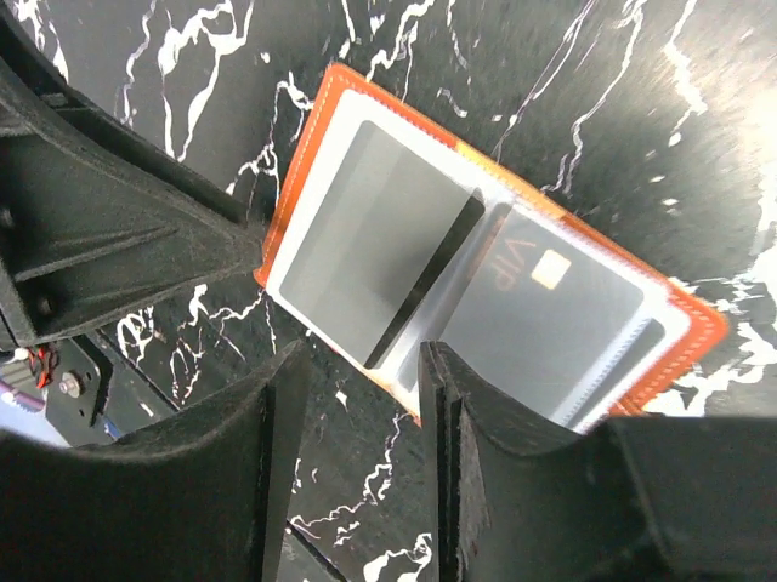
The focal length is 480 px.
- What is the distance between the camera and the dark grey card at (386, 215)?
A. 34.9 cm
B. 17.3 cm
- B.
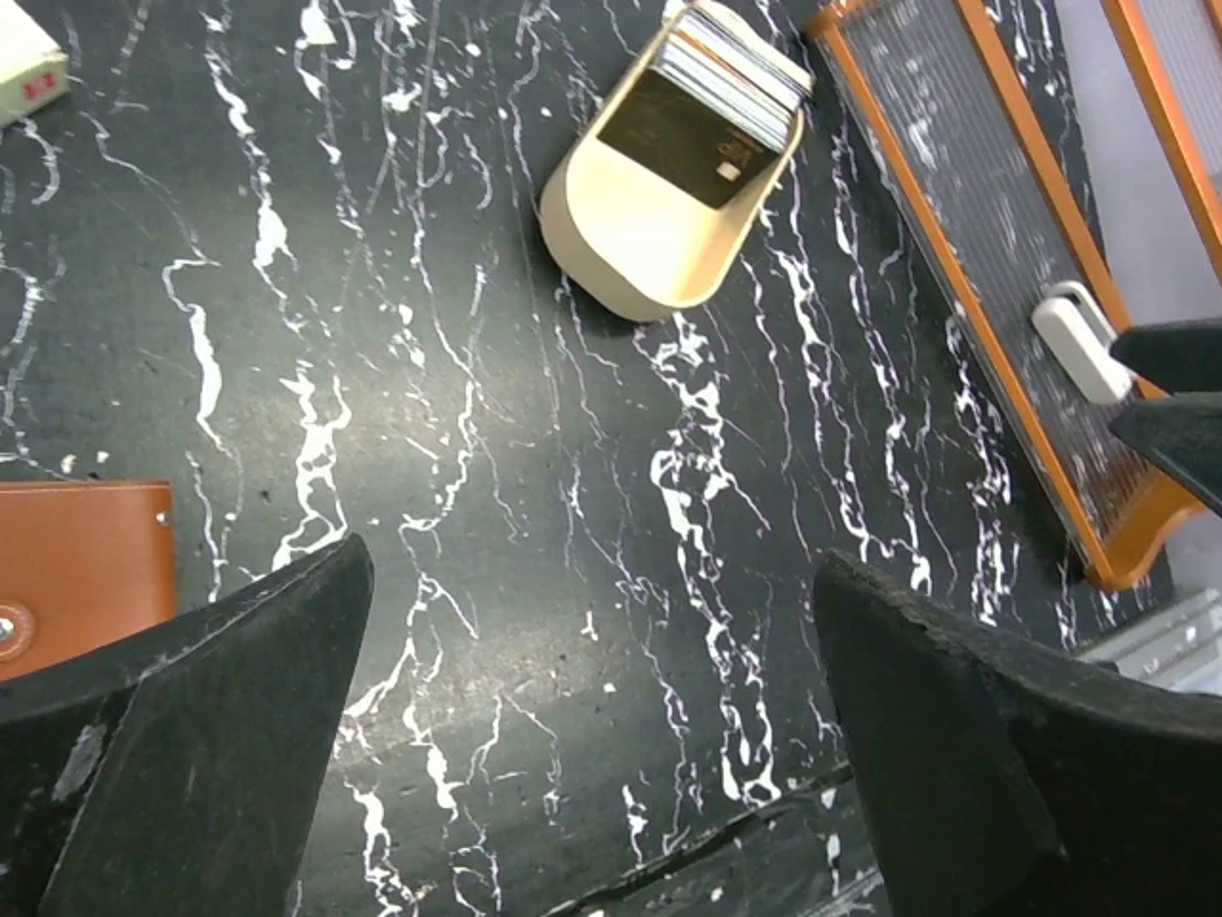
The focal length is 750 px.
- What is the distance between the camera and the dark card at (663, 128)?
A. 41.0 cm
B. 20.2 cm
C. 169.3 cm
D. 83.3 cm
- A.
